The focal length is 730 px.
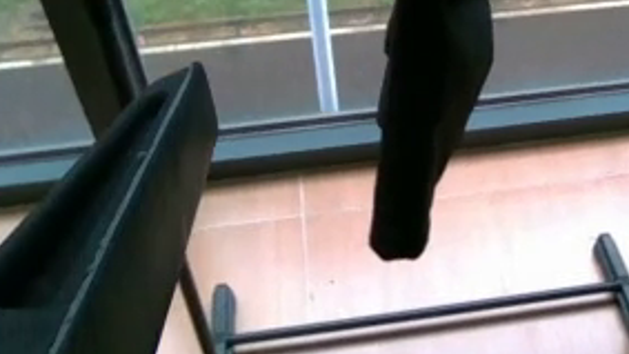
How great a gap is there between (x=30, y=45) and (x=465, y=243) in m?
0.96

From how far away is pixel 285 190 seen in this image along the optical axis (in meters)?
1.62

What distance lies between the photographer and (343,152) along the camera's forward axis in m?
1.62

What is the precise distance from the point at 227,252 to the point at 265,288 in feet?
0.41

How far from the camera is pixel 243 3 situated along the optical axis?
57.89 inches

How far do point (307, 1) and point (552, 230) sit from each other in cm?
68.7

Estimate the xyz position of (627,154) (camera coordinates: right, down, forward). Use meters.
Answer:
(0.713, -0.048, 1.565)

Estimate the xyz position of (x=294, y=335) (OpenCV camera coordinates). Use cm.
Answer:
(-3.0, 28.2, 134.5)

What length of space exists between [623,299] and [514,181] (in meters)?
0.37

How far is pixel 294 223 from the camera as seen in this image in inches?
60.84

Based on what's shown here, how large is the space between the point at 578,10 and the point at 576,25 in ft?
0.14

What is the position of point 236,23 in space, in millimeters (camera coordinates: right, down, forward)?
(-155, -316, 1504)

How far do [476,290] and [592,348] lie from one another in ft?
0.78

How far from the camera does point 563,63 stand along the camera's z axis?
5.241 ft

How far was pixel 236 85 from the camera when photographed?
1.62m

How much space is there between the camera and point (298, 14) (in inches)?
58.75

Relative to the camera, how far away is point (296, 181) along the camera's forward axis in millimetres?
1635

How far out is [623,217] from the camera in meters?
1.44
